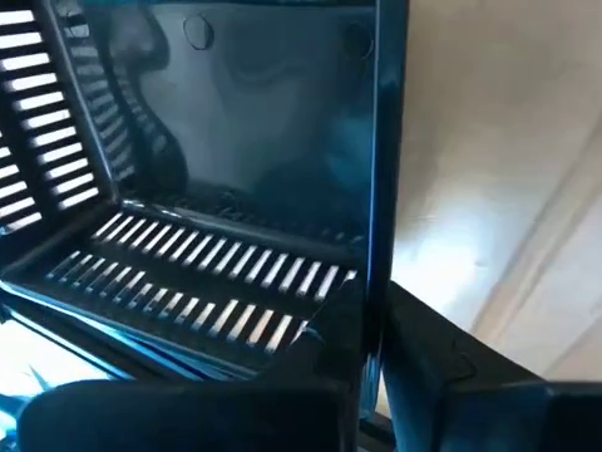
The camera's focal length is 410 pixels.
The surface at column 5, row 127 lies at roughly 0.158 meters from the camera.
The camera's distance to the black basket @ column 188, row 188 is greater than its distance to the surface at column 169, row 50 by 0.033 meters.
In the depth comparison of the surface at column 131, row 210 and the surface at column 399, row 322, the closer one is the surface at column 399, row 322.
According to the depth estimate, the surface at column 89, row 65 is 0.166 meters from the camera.
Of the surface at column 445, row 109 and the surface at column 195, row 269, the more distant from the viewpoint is the surface at column 195, row 269.
